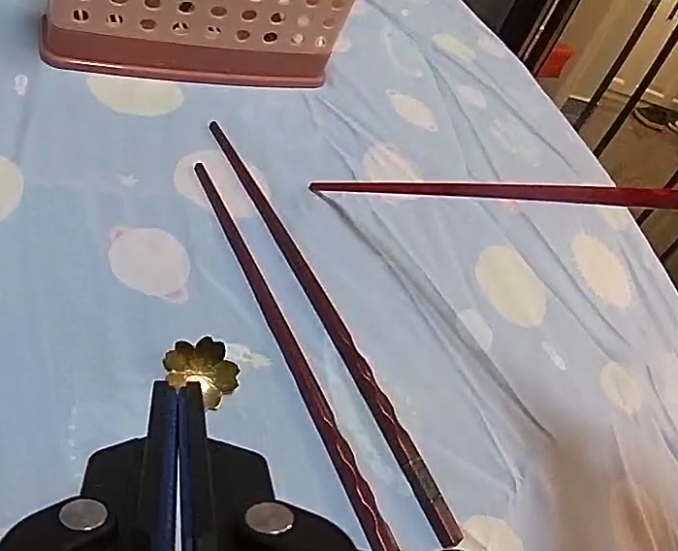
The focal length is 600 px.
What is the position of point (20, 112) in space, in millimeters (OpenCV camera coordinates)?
(-157, -83, 261)

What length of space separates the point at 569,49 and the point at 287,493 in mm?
1735

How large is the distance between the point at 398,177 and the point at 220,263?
0.139m

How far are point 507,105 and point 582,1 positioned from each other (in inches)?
33.28

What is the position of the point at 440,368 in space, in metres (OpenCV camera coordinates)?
(0.049, 0.043, 0.275)

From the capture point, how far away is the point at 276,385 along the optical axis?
23.2 centimetres

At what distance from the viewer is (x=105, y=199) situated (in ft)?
0.822

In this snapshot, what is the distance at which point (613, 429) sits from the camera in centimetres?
30.2

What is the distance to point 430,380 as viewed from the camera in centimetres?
26.7

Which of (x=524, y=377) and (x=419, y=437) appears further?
(x=524, y=377)

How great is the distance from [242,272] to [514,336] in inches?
5.93

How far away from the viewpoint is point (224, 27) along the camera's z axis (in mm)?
316

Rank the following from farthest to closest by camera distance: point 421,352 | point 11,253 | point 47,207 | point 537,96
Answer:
point 537,96
point 421,352
point 47,207
point 11,253

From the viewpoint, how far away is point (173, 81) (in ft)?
1.064

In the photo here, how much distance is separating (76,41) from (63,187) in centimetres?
10.5

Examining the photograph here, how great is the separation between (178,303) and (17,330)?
0.066 m

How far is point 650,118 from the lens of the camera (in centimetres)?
309.1

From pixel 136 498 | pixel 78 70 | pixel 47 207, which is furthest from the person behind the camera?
pixel 78 70

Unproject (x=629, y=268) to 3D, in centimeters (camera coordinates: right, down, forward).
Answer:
(22.4, -0.2, 41.6)

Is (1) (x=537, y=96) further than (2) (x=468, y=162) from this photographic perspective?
Yes

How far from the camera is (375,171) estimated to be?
1.140 feet

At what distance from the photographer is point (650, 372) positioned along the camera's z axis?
34.9cm

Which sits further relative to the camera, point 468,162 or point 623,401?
point 468,162
